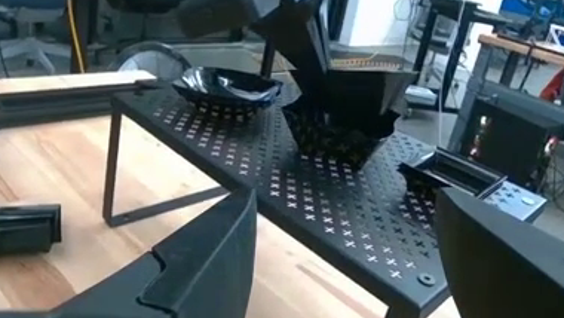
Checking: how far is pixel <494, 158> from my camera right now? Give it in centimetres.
275.7 centimetres
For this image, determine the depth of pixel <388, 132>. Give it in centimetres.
38.3 centimetres
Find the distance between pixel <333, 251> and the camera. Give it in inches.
10.9 inches
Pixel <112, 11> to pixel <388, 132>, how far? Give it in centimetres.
356.1 centimetres
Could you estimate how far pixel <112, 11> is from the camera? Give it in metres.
3.511 metres
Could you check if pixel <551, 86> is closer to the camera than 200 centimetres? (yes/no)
No
